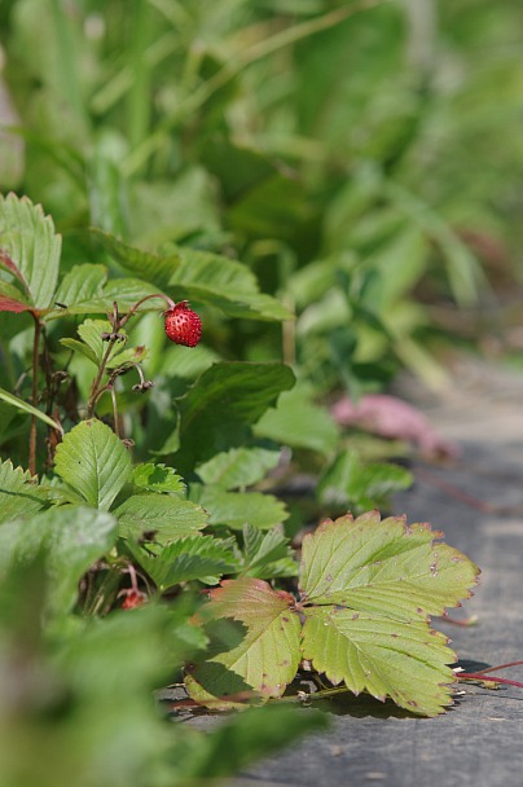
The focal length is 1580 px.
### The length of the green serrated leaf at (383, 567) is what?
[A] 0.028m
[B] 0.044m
[B] 0.044m

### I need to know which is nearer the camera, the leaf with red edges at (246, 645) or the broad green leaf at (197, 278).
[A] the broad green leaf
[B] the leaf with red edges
[B] the leaf with red edges

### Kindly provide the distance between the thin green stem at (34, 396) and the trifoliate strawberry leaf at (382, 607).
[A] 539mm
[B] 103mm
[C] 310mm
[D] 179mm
[B] 103mm

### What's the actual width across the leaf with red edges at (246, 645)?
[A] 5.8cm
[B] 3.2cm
[B] 3.2cm

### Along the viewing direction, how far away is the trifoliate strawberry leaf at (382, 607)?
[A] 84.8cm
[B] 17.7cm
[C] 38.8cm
[C] 38.8cm

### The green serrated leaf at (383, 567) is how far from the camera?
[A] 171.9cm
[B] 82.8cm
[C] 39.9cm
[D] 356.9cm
[C] 39.9cm

